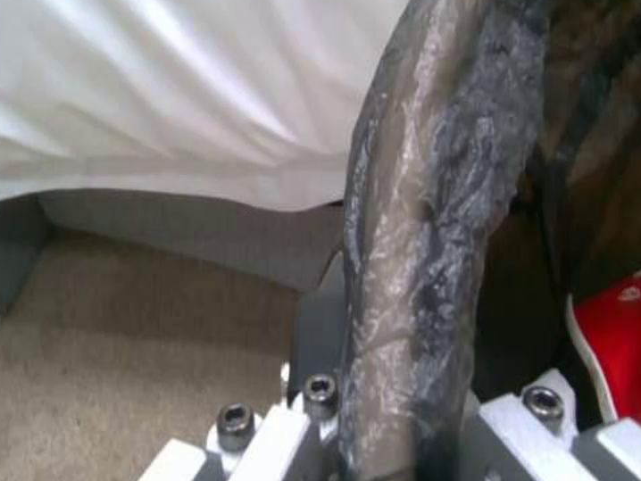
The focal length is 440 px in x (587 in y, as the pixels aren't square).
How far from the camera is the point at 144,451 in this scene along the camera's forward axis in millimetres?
548

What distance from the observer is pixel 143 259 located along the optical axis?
2.324ft

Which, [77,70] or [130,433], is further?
[130,433]

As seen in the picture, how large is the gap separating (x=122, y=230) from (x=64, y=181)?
270 millimetres

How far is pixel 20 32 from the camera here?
28.5 centimetres

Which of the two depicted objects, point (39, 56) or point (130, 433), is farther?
point (130, 433)

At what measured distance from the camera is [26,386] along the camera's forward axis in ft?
1.939

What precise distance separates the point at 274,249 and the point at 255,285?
74 mm

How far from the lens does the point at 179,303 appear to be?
0.663 metres

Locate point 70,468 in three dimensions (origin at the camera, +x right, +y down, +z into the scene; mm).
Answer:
(-315, 216, 536)

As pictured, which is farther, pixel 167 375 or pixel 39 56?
pixel 167 375

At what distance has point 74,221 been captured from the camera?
725 millimetres

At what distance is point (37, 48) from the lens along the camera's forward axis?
0.953ft

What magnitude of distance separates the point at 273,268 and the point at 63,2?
42.4 cm

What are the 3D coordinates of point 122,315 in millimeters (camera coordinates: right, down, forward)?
(-298, 85, 652)

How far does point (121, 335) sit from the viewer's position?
2.085 feet

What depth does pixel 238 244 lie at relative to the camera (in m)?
0.653

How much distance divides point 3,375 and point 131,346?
17.6cm

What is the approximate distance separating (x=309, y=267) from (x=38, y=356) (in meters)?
0.400

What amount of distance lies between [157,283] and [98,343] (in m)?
0.107

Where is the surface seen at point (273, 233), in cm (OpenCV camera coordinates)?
(-6.5, -0.7, 60.8)
